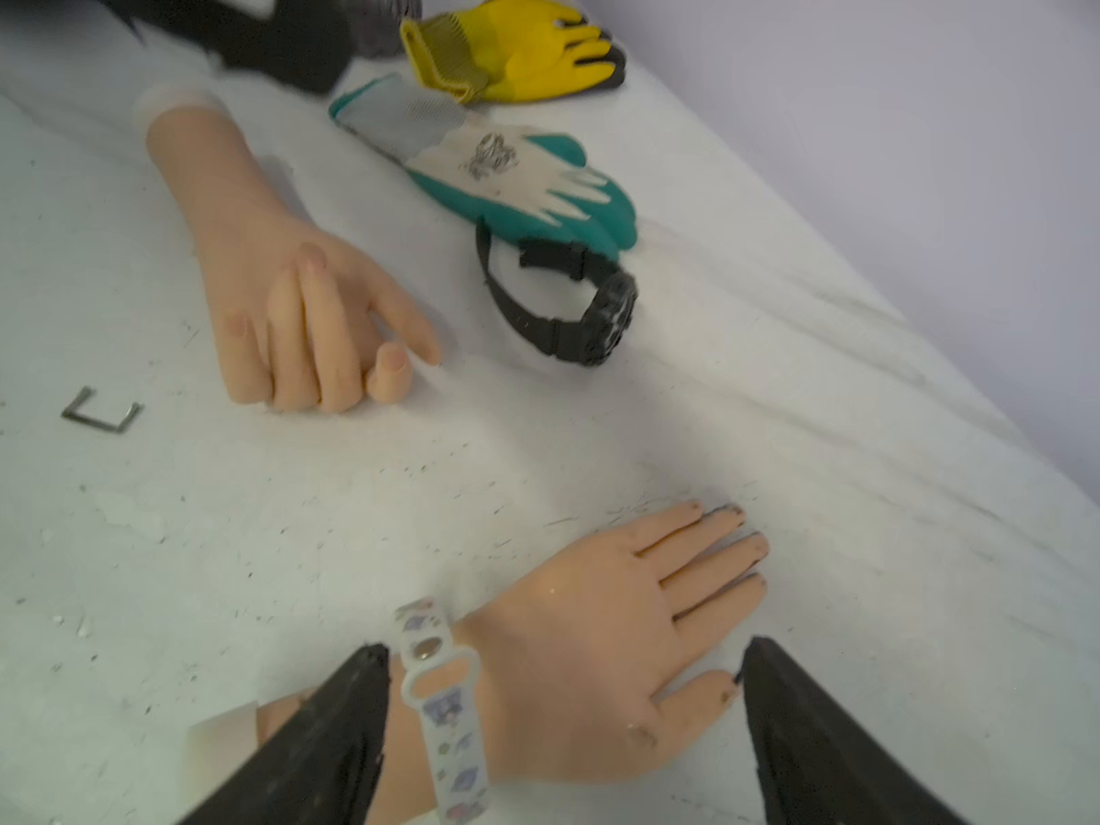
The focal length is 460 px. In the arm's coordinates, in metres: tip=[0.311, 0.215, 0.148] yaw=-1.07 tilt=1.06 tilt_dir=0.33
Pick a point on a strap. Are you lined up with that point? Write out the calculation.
Strap: pixel (439, 679)
Spot straight below the gripper: (492, 688)
Gap right in the picture ≈ -0.021 m
Gap up in the picture ≈ 0.000 m
Picture right, in the arm's axes = (cos(yaw), sin(yaw)) = (cos(-1.07), sin(-1.07)) = (0.480, -0.877)
Picture up, in the arm's axes = (-sin(yaw), cos(yaw)) = (0.877, 0.480)
Move = gap right * picture right + gap up * picture up = -0.021 * (0.480, -0.877) + 0.000 * (0.877, 0.480) = (-0.010, 0.018) m
New position = tip + move = (0.311, 0.215) + (-0.010, 0.018) = (0.301, 0.233) m
Distance to move = sqrt((-0.010)^2 + 0.018^2) = 0.021 m
Lined up (within 0.02 m)? 0.021 >= 0.02, so no
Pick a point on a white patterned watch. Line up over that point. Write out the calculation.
White patterned watch: pixel (450, 736)
Spot straight below the gripper: (492, 688)
Gap right in the picture ≈ -0.016 m
Gap up in the picture ≈ -0.013 m
Picture right, in the arm's axes = (cos(yaw), sin(yaw)) = (cos(-1.07), sin(-1.07)) = (0.480, -0.877)
Picture up, in the arm's axes = (-sin(yaw), cos(yaw)) = (0.877, 0.480)
Move = gap right * picture right + gap up * picture up = -0.016 * (0.480, -0.877) + (-0.013) * (0.877, 0.480) = (-0.019, 0.008) m
New position = tip + move = (0.311, 0.215) + (-0.019, 0.008) = (0.292, 0.223) m
Distance to move = sqrt((-0.019)^2 + 0.008^2) = 0.021 m
Lined up before the move (within 0.02 m)? 0.021 >= 0.02, so no
